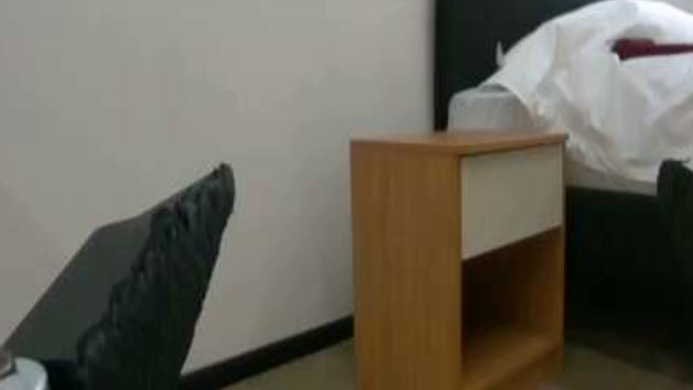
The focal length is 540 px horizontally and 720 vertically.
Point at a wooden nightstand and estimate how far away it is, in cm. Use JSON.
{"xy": [458, 210], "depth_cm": 96.4}
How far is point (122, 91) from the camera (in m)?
1.05
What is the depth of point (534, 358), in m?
1.19
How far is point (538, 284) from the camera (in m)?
1.27
